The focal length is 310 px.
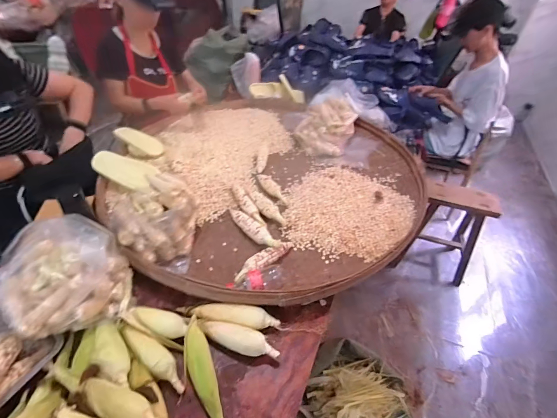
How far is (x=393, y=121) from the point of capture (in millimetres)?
1635

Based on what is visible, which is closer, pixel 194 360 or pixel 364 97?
pixel 194 360

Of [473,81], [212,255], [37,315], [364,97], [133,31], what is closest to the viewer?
[37,315]

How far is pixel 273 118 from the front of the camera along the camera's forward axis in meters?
1.705

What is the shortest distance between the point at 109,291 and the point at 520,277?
218.1cm

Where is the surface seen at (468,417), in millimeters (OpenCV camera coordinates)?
(837, 921, 1358)

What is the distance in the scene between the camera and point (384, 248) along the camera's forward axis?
100.2cm

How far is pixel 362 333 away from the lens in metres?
1.567

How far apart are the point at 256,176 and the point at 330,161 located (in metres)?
0.376

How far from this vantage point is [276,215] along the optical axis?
41.44 inches

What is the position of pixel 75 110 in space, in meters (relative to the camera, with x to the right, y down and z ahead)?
(-0.809, -0.392, 1.230)

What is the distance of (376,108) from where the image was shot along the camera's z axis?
161.7cm

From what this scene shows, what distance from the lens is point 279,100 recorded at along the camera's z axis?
5.968 ft

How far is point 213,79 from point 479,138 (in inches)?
75.30

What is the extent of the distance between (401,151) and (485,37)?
910 mm

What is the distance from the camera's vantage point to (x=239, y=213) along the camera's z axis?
3.413ft

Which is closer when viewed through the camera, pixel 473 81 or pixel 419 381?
pixel 419 381

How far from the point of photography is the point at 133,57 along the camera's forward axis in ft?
4.497

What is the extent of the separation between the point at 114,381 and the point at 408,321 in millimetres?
1414

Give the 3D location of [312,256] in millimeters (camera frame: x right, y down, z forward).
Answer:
(108, 152, 976)

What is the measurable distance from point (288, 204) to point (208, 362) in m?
0.611

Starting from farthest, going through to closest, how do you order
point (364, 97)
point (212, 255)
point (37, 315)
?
point (364, 97) → point (212, 255) → point (37, 315)

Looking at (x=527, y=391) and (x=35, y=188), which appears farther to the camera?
(x=527, y=391)
